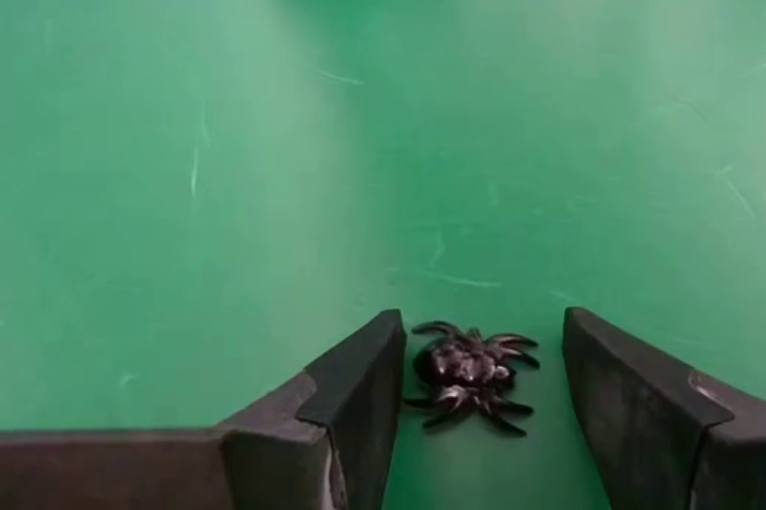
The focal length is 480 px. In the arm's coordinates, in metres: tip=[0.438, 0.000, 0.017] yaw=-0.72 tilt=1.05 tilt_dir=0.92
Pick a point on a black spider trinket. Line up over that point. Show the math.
Black spider trinket: at (468, 377)
Spot straight below the gripper: (482, 334)
Error right in the picture ≈ -0.004 m
Error up in the picture ≈ -0.011 m
Picture right, in the arm's axes = (cos(yaw), sin(yaw)) = (cos(-0.72), sin(-0.72)) = (0.752, -0.659)
Picture up, in the arm's axes = (-sin(yaw), cos(yaw)) = (0.659, 0.752)
Move = error right · picture right + error up · picture up = -0.004 · (0.752, -0.659) + (-0.011) · (0.659, 0.752) = (-0.010, -0.006) m
Target = tip + move = (0.438, 0.000) + (-0.010, -0.006) = (0.428, -0.006) m
Length of the move = √((-0.010)² + (-0.006)²) = 0.012 m
Already lined up (within 0.02 m)? 0.012 < 0.02, so yes
